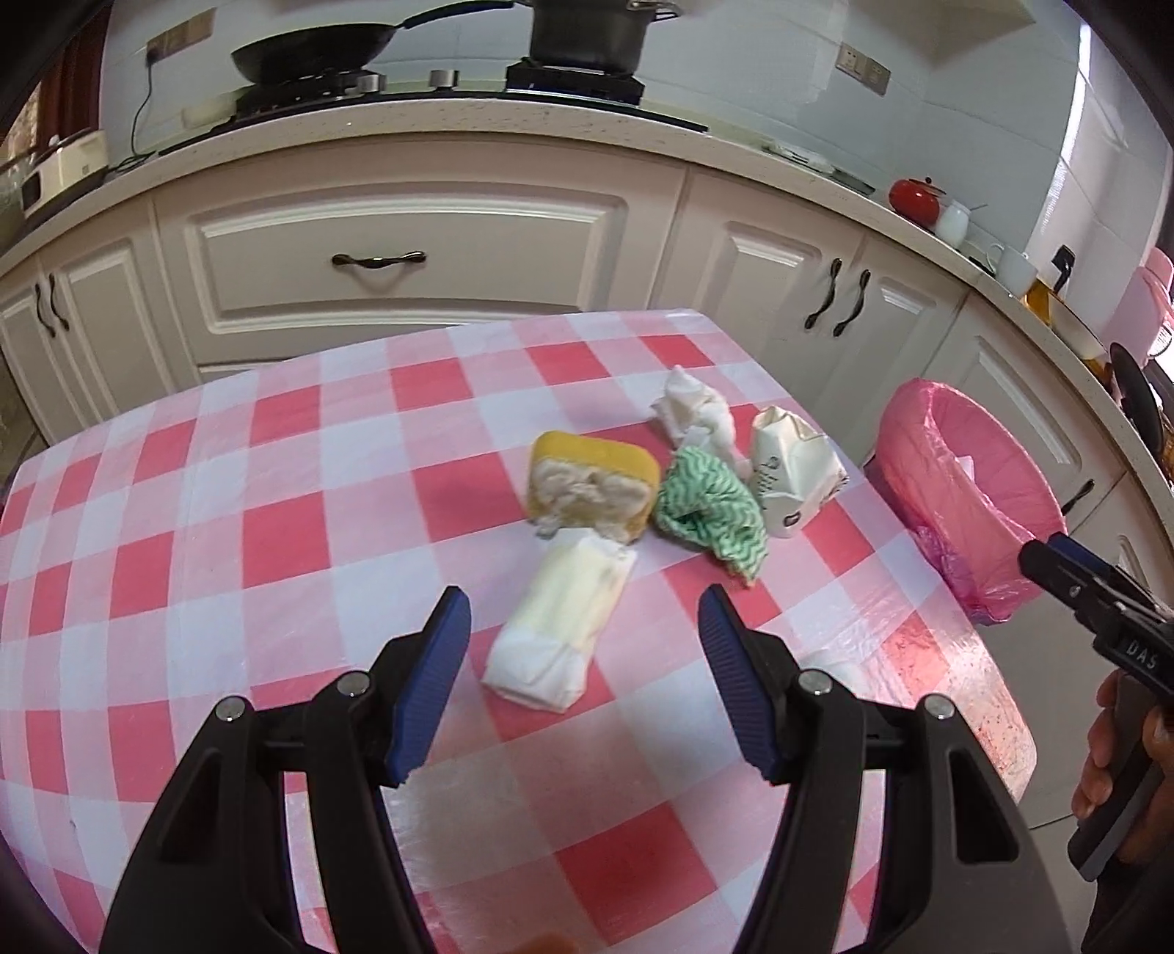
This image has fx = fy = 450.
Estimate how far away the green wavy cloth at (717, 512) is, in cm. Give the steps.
True size ~ 4.4 cm
Opposite edges: (698, 544), (738, 479)
Size in the image = sqrt((738 - 698)**2 + (544 - 479)**2) = 76 px
Distance from the camera = focal length * true size / size in the image = 450 * 4.4 / 76 = 26.1 cm
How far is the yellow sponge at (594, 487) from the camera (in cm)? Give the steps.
True size ~ 6.3 cm
Opposite edges: (528, 481), (657, 494)
Size in the image = sqrt((657 - 528)**2 + (494 - 481)**2) = 130 px
Distance from the camera = focal length * true size / size in the image = 450 * 6.3 / 130 = 21.8 cm
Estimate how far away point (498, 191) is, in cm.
44.8
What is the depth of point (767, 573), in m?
0.26
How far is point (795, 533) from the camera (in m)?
0.28
